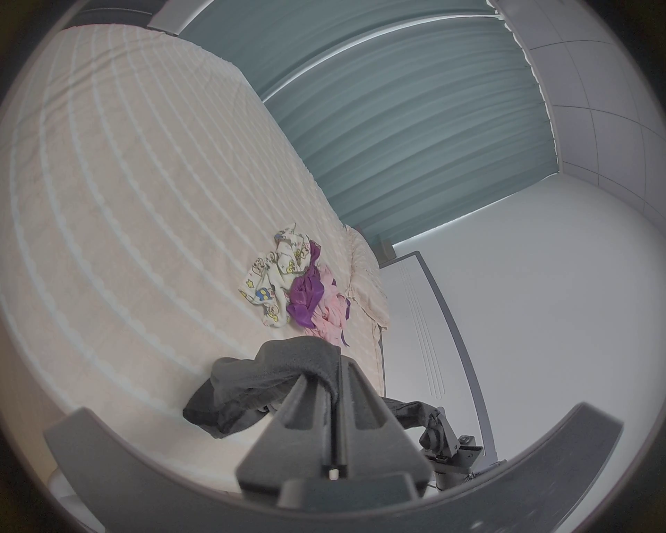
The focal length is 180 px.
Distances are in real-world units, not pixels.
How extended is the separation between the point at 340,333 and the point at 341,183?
4.396 feet

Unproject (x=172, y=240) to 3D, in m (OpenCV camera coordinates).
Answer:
(-0.292, -0.048, 0.260)

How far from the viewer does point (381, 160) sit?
1.360m

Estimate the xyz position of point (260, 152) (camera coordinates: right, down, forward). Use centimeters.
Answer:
(-30.9, -48.6, 65.8)

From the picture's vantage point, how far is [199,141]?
14.51 inches

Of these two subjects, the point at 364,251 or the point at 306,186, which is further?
the point at 364,251

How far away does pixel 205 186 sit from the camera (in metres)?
0.361

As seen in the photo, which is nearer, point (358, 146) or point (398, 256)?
point (358, 146)

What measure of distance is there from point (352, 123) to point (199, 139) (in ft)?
4.166

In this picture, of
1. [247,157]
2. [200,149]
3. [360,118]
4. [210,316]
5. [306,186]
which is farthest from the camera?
[360,118]

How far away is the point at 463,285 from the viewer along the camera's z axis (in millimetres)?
987

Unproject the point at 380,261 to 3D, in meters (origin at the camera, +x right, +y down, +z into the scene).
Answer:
(0.429, -0.043, 1.607)

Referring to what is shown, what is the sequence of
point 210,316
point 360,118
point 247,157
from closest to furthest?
point 210,316 → point 247,157 → point 360,118

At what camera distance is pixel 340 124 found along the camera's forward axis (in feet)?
4.014

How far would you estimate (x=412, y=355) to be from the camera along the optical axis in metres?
0.833

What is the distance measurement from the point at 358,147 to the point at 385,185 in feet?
1.328

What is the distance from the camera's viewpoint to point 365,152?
133.6 cm

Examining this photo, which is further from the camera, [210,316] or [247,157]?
[247,157]

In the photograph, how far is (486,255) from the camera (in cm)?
103.0

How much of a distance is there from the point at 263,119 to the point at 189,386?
1216 mm

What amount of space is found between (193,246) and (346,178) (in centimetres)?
145.2

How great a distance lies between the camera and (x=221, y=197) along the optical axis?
15.73 inches

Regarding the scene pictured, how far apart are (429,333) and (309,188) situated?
1.078m
